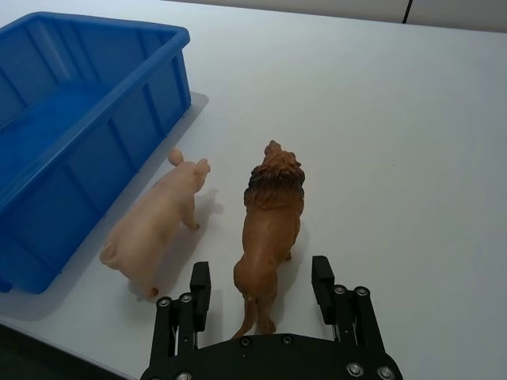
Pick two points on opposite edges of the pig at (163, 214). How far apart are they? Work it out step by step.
Physical span ≈ 8.3 cm
Endpoints: (126, 275), (196, 161)
Span in the image = √((196 - 126)² + (275 - 161)²) = 134 px
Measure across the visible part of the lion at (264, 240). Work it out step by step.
Physical span ≈ 2.8 cm
Endpoints: (242, 237), (293, 244)
Span in the image = √((293 - 242)² + (244 - 237)²) = 51 px
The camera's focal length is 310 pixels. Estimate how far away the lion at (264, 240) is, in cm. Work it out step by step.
Depth = focal length · physical span / span in the image = 310 · 2.8 / 51 = 17.0 cm
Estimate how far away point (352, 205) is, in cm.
23.0
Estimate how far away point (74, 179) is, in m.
0.190
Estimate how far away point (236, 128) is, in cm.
29.2
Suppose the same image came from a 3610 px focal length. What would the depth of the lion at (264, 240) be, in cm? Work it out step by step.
Depth = focal length · physical span / span in the image = 3610 · 2.8 / 51 = 198.2 cm
